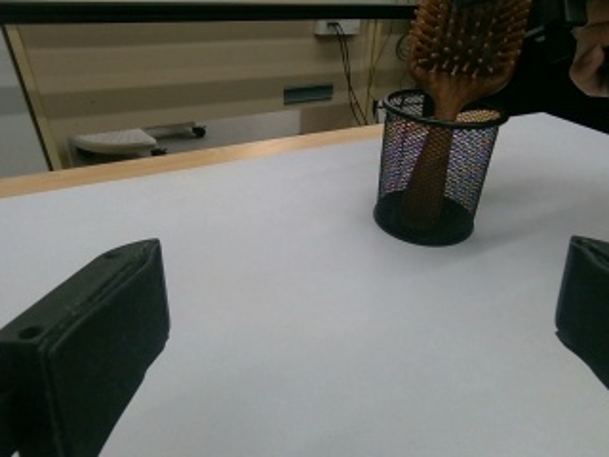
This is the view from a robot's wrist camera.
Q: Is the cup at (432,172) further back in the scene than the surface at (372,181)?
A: no
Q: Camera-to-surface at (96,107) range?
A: roughly 1.29 m
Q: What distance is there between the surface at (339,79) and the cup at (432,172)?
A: roughly 1.40 m
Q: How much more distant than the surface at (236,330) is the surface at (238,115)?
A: roughly 1.26 m
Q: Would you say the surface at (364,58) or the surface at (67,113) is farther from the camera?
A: the surface at (364,58)
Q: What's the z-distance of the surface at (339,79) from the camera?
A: roughly 1.58 m
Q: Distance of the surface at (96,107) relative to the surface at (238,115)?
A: roughly 0.46 m
